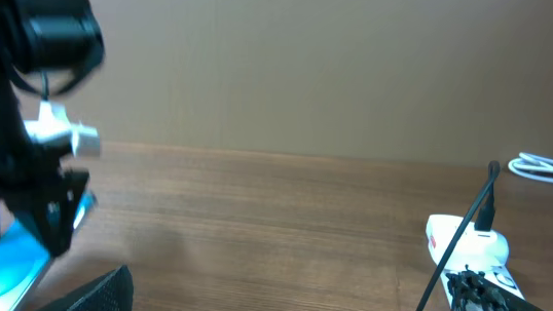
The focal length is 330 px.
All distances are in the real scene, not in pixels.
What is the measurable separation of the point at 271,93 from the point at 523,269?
454 millimetres

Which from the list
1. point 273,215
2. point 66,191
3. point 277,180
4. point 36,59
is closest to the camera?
point 36,59

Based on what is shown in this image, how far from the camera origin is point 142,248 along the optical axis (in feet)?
1.29

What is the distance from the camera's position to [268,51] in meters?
0.58

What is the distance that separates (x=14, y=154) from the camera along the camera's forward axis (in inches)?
10.35

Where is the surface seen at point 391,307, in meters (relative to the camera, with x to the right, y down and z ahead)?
(0.111, 0.147, 0.312)

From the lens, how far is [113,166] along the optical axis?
1.946 feet

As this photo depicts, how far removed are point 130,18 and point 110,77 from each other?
0.12m

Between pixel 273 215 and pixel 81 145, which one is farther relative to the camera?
pixel 273 215

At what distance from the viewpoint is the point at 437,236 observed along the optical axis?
37.3cm

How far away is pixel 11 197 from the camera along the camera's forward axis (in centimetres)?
25.7

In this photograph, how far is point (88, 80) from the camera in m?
0.67

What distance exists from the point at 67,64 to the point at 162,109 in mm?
381

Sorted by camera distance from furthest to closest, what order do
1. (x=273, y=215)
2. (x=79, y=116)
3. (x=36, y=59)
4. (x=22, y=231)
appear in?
(x=79, y=116), (x=273, y=215), (x=22, y=231), (x=36, y=59)

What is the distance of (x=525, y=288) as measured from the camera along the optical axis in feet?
1.09

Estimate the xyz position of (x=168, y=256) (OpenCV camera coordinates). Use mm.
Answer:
(-122, 114, 381)

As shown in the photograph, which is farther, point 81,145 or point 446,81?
point 446,81

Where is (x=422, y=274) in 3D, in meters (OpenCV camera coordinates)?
(0.160, 0.130, 0.350)

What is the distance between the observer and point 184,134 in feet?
2.22

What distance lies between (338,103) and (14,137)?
0.46m

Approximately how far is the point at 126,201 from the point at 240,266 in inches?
8.70

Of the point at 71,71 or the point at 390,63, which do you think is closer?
the point at 71,71

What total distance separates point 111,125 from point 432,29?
625 mm
